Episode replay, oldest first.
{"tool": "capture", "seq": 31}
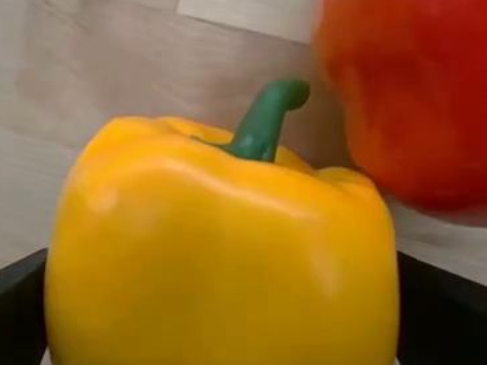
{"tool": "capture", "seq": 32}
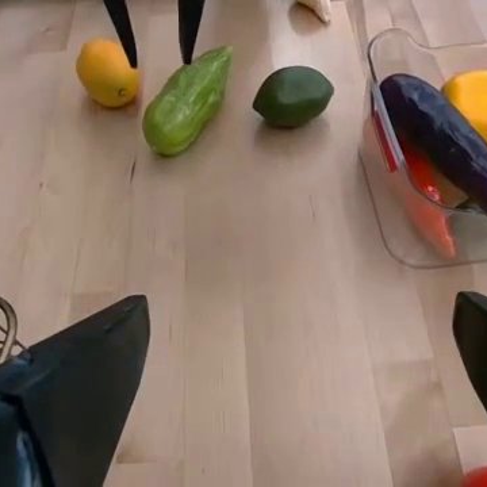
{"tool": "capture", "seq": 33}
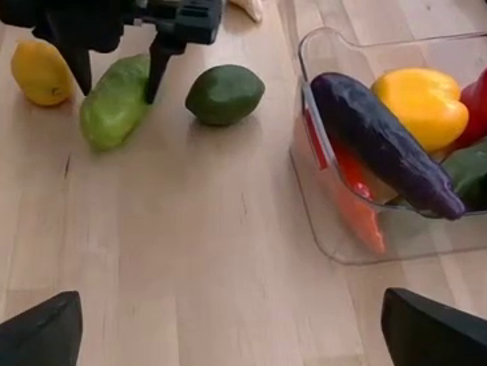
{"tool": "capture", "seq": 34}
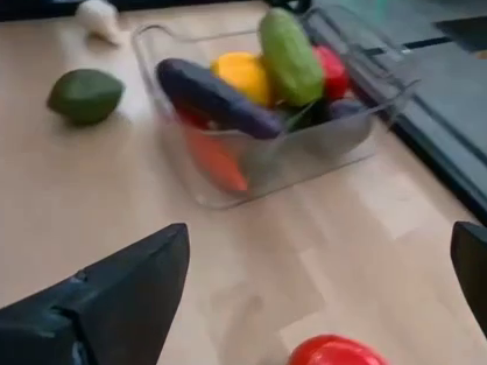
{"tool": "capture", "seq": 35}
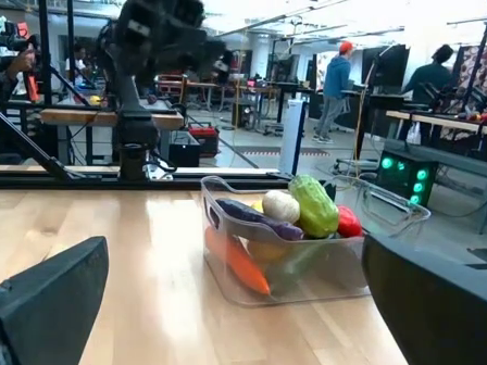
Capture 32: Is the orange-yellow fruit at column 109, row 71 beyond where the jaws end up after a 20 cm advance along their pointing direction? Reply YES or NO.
YES

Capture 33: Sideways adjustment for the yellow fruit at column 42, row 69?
Left: 15.0 cm

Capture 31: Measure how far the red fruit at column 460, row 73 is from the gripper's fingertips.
6.5 cm

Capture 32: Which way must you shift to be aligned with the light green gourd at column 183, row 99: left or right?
Left

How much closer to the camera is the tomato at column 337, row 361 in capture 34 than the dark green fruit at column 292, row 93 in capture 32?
17.4 cm

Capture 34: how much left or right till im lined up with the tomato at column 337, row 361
Right: 2.2 cm

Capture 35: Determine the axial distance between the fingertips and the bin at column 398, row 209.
33.3 cm

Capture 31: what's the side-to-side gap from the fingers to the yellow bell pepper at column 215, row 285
Left: 0.5 cm

